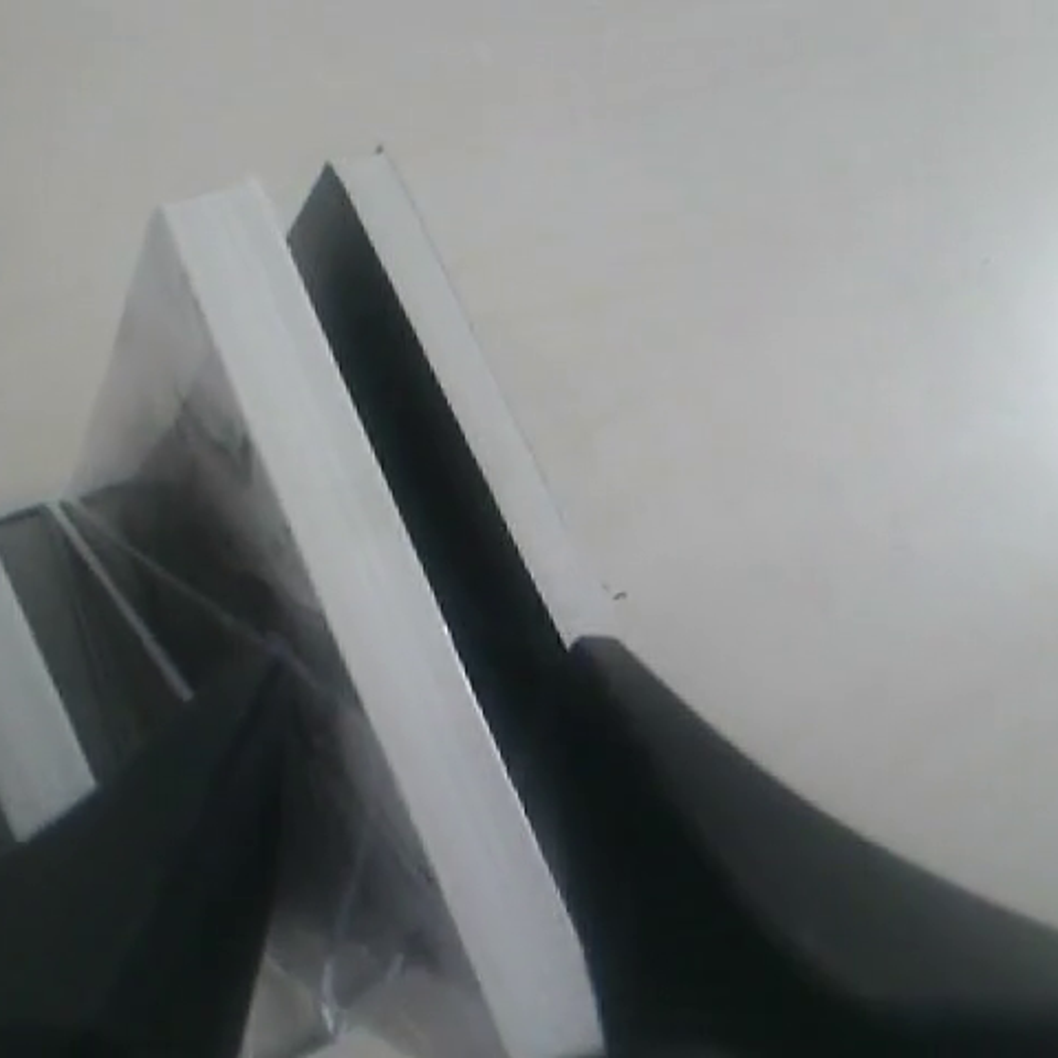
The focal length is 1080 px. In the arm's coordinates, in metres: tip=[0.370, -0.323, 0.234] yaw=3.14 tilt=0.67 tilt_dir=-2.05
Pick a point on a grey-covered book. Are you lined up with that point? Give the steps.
Grey-covered book: at (362, 662)
Where the gripper would land if lowered vertically: (313, 758)
Error right in the image ≈ 0.004 m
Error up in the image ≈ 0.014 m
Image right, in the arm's axes = (cos(yaw), sin(yaw)) = (cos(3.14), sin(3.14)) = (-1.000, 0.002)
Image up, in the arm's axes = (-sin(yaw), cos(yaw)) = (-0.002, -1.000)
Move = error right × image right + error up × image up = 0.004 × (-1.000, 0.002) + 0.014 × (-0.002, -1.000) = (-0.004, -0.014) m
New position = tip + move = (0.370, -0.323) + (-0.004, -0.014) = (0.366, -0.337) m
Length of the move = √((-0.004)² + (-0.014)²) = 0.015 m
Lined up (within 0.02 m)? 0.015 < 0.02, so yes
